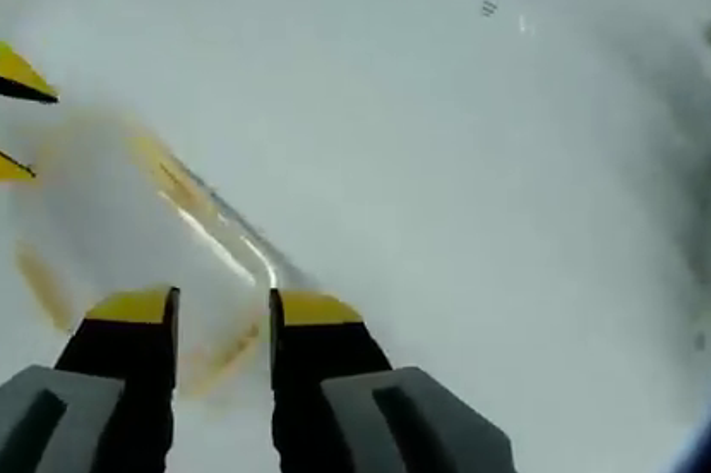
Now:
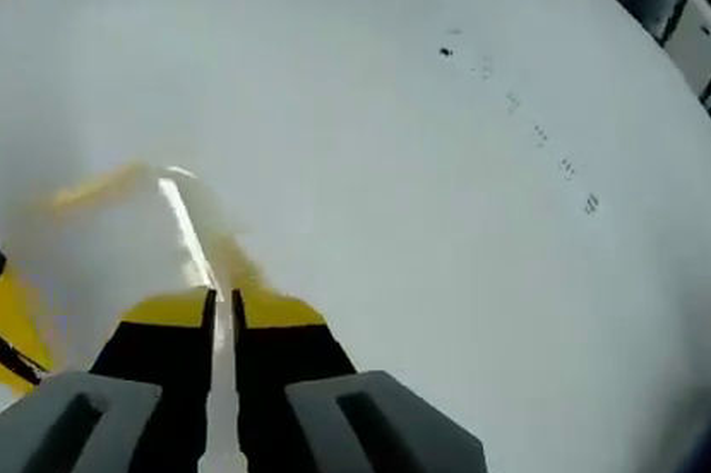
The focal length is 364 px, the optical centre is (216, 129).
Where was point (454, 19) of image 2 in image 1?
out of view
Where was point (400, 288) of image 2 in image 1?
[330, 138]
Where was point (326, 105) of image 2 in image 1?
[220, 23]
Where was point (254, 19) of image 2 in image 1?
out of view
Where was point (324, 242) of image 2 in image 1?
[252, 126]
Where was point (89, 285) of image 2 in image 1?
[90, 239]
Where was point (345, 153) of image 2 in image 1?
[246, 53]
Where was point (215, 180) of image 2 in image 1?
[152, 117]
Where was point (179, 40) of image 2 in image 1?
[91, 26]
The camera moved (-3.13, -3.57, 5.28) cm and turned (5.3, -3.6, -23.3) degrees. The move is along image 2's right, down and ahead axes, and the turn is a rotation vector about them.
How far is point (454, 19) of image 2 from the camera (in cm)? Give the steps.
Same point in image 1: out of view, so can't triangulate
Depth by eye ~ 33.1 cm
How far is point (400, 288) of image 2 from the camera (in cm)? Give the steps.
Same point in image 1: (330, 138)
Lens distortion: too large to triangulate
Depth by eye ~ 19.0 cm
